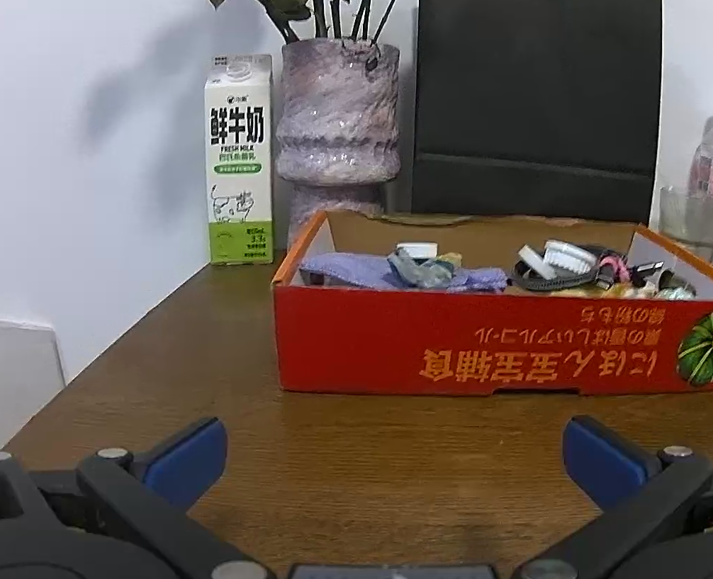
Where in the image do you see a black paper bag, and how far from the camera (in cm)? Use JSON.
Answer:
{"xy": [536, 100], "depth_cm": 48.6}

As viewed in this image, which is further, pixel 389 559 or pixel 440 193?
pixel 440 193

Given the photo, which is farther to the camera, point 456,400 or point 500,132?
point 500,132

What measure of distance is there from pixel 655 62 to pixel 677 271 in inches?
8.64

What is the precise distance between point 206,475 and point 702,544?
11.3 cm

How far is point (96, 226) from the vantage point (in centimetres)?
71.3

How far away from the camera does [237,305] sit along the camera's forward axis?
18.67 inches

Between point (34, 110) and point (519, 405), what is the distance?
0.772 metres

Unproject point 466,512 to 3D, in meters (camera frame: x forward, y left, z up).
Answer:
(0.225, -0.049, -0.103)

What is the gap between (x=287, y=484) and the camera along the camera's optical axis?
0.807ft

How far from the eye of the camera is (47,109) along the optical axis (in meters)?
0.663

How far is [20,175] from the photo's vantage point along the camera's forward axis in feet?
2.306

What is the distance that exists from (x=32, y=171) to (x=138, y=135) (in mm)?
212

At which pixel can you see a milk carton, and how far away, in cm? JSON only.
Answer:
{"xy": [240, 164], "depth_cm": 55.1}

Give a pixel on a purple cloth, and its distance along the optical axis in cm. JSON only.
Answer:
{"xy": [351, 269], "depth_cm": 36.1}

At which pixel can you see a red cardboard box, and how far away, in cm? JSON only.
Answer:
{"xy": [494, 348], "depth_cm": 30.4}

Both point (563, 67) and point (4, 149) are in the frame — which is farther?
point (4, 149)

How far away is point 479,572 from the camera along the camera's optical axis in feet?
0.194

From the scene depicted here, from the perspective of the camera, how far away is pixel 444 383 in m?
0.316

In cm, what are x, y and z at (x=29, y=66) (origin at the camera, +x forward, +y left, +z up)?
(64.4, 50.6, 33.5)

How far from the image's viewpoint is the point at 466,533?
21.1cm

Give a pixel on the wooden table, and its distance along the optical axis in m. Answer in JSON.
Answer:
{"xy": [402, 454], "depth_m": 0.268}
